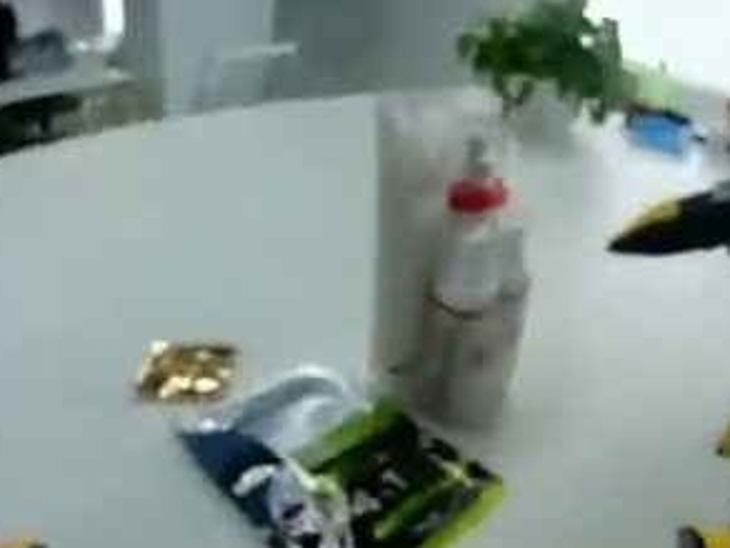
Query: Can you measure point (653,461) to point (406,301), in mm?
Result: 184 millimetres
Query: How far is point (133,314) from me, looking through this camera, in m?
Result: 0.401 metres
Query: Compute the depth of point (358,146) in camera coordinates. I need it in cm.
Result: 89.1 centimetres
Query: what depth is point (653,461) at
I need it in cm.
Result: 27.6 centimetres
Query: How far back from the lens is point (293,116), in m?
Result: 1.123 metres
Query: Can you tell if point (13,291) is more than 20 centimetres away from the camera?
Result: yes
